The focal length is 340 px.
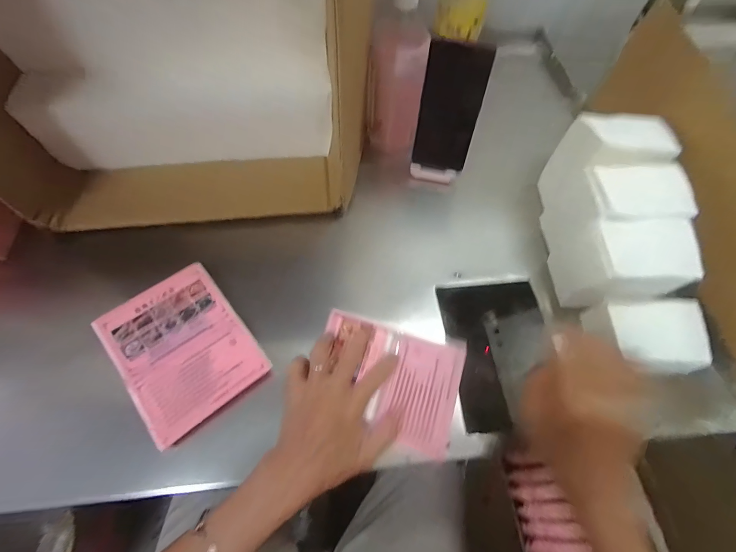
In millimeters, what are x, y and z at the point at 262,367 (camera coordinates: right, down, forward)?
(-112, 97, 365)

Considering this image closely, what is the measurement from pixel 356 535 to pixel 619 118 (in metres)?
0.66

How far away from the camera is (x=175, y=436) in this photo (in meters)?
0.33

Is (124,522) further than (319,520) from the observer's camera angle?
No

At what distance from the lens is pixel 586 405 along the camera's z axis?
0.868 feet

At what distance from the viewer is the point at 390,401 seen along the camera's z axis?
36.8 centimetres

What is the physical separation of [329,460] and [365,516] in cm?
27.3

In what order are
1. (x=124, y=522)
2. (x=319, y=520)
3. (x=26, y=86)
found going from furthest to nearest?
(x=319, y=520), (x=124, y=522), (x=26, y=86)

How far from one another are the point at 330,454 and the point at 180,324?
0.22m

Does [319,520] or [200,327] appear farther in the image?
[319,520]

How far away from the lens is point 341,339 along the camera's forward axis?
39.4 centimetres

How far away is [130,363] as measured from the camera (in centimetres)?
36.2

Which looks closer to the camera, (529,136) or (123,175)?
(123,175)

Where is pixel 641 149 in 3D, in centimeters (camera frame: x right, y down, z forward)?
(31.8, -14.7, 40.0)

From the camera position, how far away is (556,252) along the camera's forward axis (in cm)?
43.8

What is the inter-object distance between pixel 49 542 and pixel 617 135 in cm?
126.6

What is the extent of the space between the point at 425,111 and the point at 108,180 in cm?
43.5

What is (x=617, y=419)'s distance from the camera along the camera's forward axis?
0.823 ft

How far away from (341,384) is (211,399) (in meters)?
0.13

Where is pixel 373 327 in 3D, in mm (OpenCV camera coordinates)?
(7, 60, 401)

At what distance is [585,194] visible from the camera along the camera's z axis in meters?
0.40

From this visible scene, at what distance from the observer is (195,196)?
533 millimetres

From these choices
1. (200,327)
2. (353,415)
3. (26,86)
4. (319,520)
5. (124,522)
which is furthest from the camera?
(319,520)
